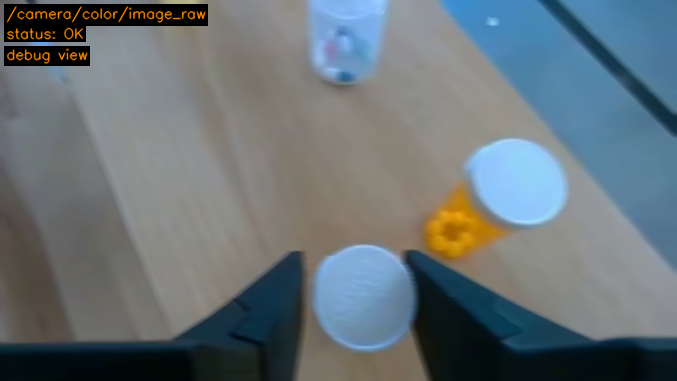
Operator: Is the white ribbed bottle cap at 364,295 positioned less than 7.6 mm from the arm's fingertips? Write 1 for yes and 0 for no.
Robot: 0
